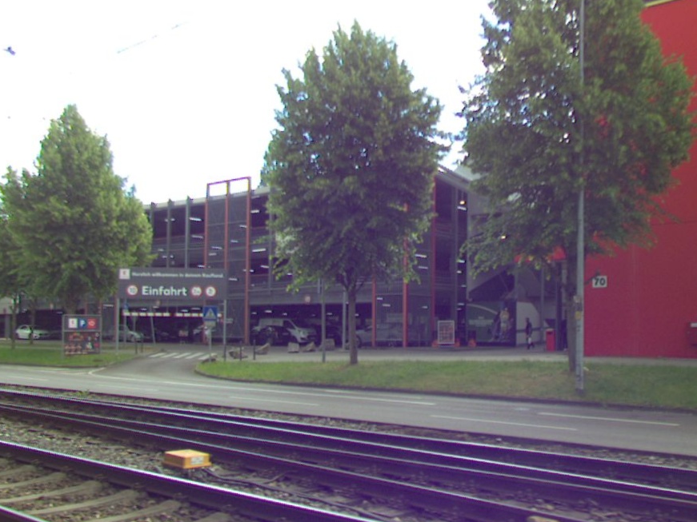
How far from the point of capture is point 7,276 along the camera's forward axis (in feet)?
139

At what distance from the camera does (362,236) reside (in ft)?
86.9

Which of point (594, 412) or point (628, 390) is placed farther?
point (628, 390)

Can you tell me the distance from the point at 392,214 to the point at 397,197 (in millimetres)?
587

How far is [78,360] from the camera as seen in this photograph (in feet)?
138

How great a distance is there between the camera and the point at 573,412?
1793 centimetres

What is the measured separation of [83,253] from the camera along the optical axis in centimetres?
4178

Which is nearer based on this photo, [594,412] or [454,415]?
[454,415]

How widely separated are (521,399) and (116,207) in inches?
1085

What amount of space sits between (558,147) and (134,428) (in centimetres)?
1360

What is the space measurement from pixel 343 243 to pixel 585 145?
9.15m

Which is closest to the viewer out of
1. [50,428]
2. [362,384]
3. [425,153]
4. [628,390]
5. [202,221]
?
[50,428]

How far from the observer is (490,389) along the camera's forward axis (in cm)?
2218

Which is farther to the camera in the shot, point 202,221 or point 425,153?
point 202,221

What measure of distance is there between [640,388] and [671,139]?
6.33m

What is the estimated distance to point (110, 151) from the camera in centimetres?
4285

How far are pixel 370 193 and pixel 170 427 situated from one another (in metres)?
16.6

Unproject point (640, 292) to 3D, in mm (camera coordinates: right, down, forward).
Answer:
(10466, 1122, 27995)

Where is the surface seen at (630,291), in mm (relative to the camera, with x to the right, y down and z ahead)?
(10158, 1048, 28244)

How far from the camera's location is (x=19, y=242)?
43.4 metres

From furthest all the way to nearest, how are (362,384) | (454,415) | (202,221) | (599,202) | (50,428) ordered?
(202,221) → (362,384) → (599,202) → (454,415) → (50,428)

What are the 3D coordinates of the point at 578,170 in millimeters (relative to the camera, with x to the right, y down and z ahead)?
(5918, -2246, 20262)

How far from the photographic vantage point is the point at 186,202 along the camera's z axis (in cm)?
6214
